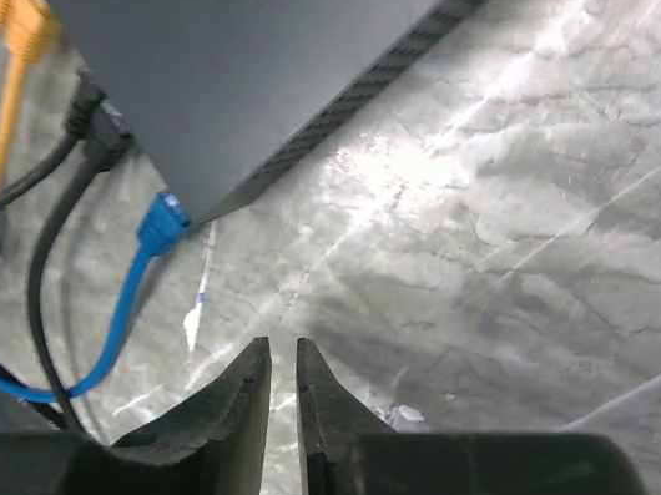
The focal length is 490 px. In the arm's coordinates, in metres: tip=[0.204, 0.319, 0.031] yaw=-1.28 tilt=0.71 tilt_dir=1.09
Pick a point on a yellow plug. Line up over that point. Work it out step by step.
Yellow plug: at (33, 30)
Going straight down, the gripper lands at: (308, 330)
Error right in the picture ~ -0.088 m
Error up in the picture ~ 0.091 m
Picture right, in the arm's axes = (cos(yaw), sin(yaw)) = (cos(-1.28), sin(-1.28)) = (0.287, -0.958)
Picture up, in the arm's axes = (-sin(yaw), cos(yaw)) = (0.958, 0.287)
Move = error right * picture right + error up * picture up = -0.088 * (0.287, -0.958) + 0.091 * (0.958, 0.287) = (0.062, 0.110) m
Target = tip + move = (0.204, 0.319) + (0.062, 0.110) = (0.266, 0.429) m
Length of the move = sqrt(0.062**2 + 0.110**2) = 0.126 m
Lined up to begin with (within 0.02 m)? 0.126 >= 0.02, so no
